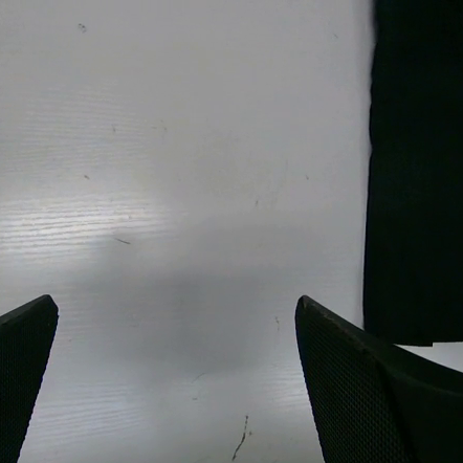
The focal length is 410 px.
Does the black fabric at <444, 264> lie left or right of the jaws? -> right
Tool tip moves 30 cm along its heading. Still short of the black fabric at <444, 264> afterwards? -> No.
